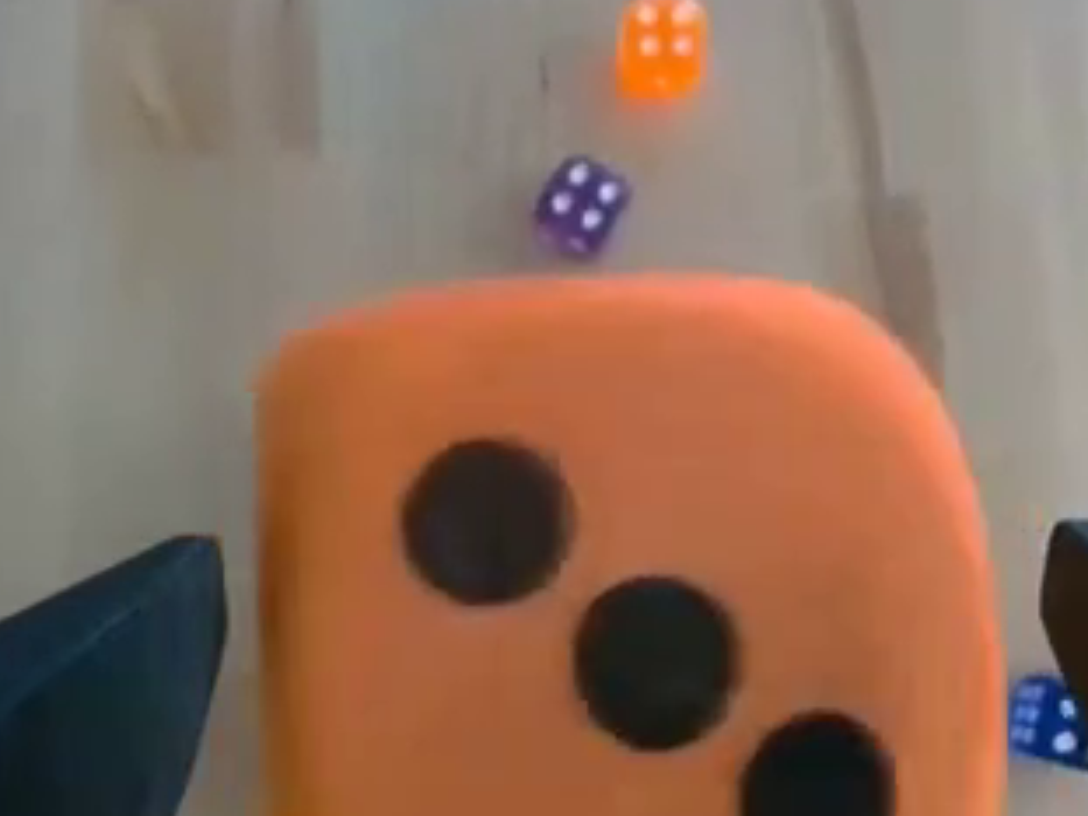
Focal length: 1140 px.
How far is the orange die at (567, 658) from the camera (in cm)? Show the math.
Real size ≈ 7.3 cm
Edges: (263, 664), (997, 650)
Apparent size = sqrt((997 - 263)^2 + (664 - 650)^2) = 734 px
Depth = focal length * real size / apparent size = 1140 * 7.3 / 734 = 11.3 cm
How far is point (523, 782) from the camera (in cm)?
10.5
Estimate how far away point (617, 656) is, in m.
0.11
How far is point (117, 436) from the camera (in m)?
0.20
